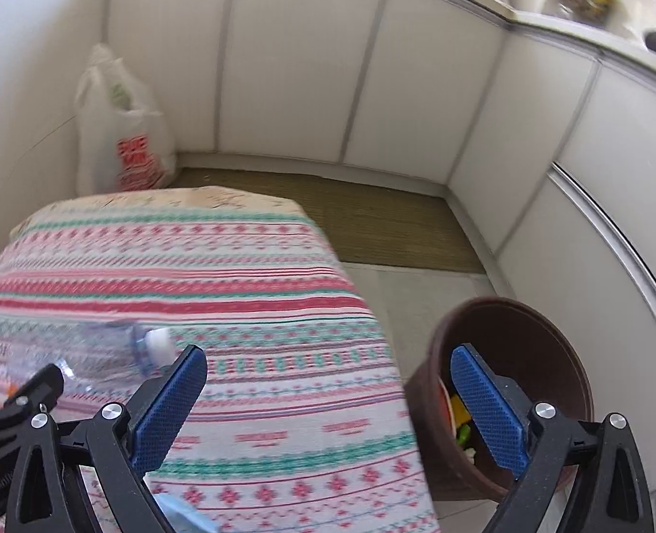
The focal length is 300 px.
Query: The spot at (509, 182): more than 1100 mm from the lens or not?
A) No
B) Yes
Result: A) No
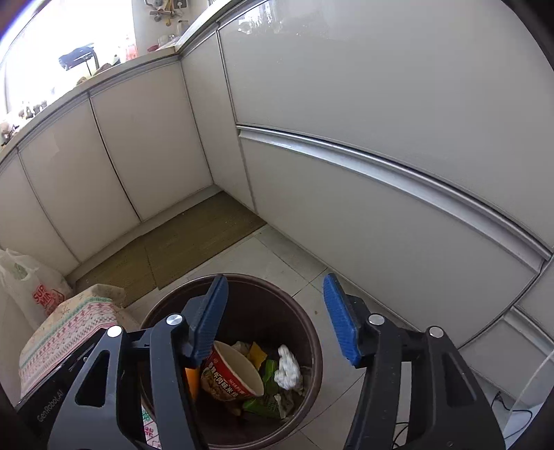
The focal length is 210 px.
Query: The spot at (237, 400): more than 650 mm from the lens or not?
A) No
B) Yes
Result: A) No
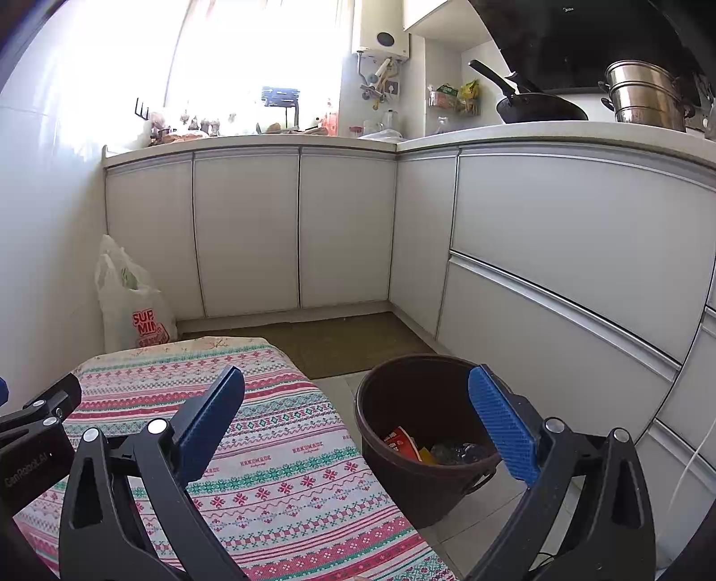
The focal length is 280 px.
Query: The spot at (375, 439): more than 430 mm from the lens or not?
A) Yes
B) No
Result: B) No
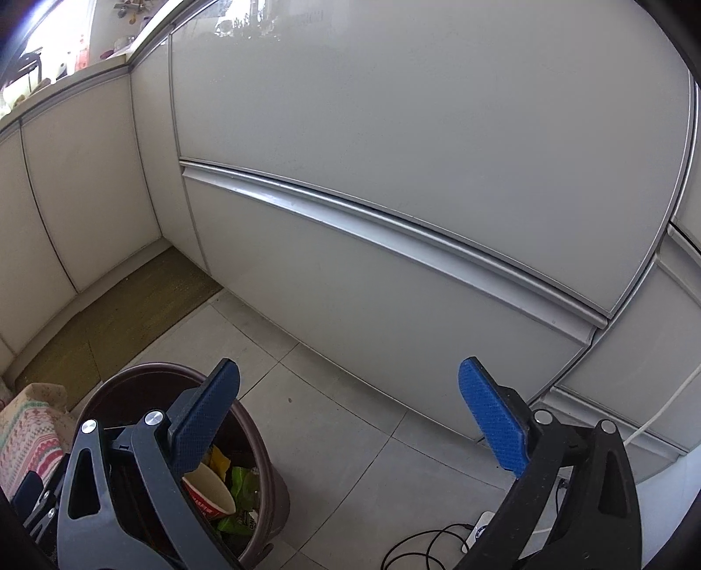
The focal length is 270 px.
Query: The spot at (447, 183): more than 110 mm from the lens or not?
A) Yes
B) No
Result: A) Yes
